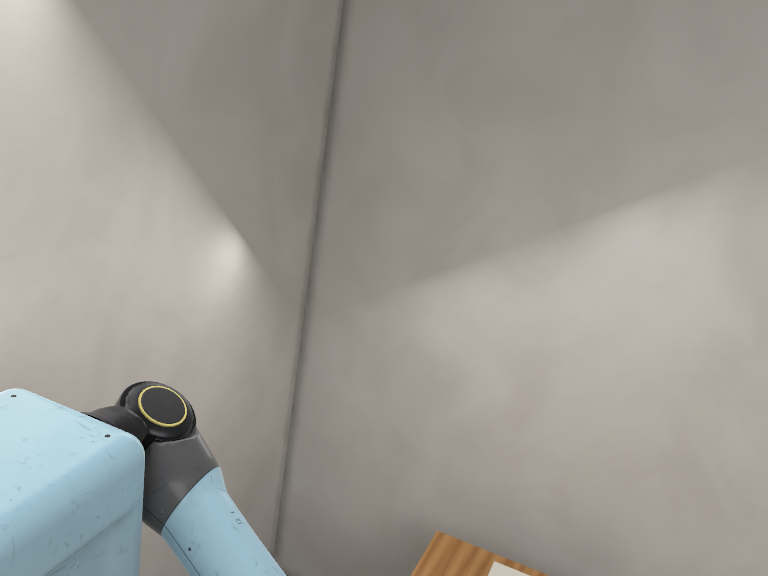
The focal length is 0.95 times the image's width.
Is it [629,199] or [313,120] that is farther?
[313,120]

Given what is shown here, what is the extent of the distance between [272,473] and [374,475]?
0.362 metres

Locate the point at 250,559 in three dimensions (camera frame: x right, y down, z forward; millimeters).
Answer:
(-149, 304, 818)

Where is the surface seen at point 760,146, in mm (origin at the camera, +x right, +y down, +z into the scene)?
(918, -345, 1782)

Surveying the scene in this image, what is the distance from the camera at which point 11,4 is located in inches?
44.38

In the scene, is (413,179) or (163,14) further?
(413,179)

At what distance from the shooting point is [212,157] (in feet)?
5.640

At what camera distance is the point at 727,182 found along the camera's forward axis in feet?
6.007

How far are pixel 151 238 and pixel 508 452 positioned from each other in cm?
128.0

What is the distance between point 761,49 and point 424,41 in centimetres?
84.7

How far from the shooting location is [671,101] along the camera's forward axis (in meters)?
1.832

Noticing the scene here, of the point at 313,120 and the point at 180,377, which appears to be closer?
the point at 180,377

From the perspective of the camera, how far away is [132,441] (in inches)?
31.32

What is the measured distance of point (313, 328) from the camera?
2.432 m

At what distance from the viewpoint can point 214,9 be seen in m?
1.579

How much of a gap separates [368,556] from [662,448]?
3.644ft

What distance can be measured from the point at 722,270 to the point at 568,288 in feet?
1.301

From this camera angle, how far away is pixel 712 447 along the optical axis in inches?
79.48

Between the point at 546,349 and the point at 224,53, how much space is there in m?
1.196

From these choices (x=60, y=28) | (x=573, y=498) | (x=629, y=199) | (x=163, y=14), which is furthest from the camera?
(x=573, y=498)

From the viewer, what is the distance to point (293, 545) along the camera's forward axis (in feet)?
8.927

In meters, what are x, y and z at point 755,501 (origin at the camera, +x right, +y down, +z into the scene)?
(1.022, 0.588, 2.011)

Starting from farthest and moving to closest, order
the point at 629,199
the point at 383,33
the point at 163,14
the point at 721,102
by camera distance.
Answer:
1. the point at 383,33
2. the point at 629,199
3. the point at 721,102
4. the point at 163,14
